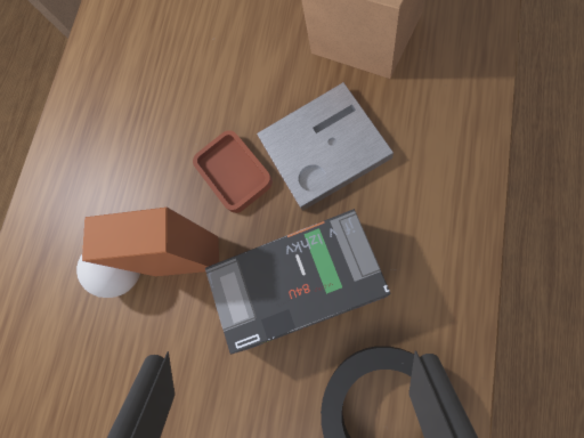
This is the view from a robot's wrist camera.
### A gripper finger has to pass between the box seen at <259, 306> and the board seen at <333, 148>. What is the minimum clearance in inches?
~1.2 inches.

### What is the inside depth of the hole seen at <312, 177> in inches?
~0.3 inches.

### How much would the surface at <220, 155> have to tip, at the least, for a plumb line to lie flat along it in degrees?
~90 degrees.

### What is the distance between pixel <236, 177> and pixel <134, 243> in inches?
~5.8 inches.

